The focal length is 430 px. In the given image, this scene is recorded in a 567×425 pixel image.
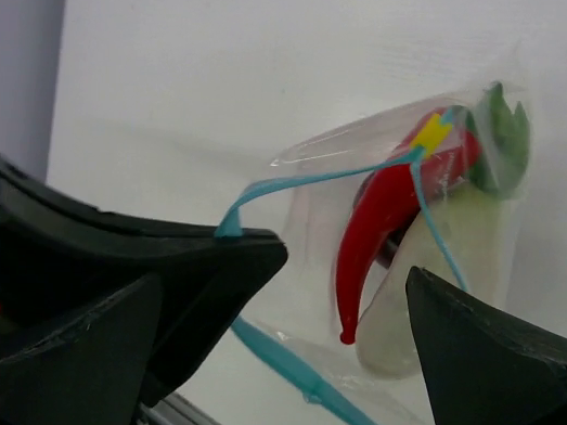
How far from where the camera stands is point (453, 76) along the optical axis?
0.297m

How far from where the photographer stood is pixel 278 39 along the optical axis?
382 mm

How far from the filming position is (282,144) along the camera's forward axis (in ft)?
1.244

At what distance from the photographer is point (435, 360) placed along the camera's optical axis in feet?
0.388

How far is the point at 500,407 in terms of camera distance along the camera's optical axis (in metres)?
0.080

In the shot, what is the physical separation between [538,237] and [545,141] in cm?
6.1

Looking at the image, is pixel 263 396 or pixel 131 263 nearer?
pixel 131 263

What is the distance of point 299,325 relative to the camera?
0.370 meters

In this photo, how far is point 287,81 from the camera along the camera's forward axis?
37.6 cm

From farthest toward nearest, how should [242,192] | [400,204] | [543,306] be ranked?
1. [242,192]
2. [543,306]
3. [400,204]

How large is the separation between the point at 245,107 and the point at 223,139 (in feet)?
0.124

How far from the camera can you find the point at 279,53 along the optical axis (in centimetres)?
38.2

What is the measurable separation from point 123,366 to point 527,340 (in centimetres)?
10.1

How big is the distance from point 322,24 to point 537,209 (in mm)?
220

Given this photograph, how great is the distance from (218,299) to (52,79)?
59.1cm

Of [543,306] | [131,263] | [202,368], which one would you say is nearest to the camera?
[131,263]

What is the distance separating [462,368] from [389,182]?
0.335 ft

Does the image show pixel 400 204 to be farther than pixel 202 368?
No

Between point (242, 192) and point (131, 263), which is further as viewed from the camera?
point (242, 192)

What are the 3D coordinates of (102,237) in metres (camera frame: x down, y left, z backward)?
(0.009, 0.063, -0.150)

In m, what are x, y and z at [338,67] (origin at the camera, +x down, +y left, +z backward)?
(-0.117, -0.045, -0.348)

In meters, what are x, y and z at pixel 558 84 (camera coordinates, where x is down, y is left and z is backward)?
(-0.080, -0.172, -0.261)

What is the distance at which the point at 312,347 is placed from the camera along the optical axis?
1.189ft
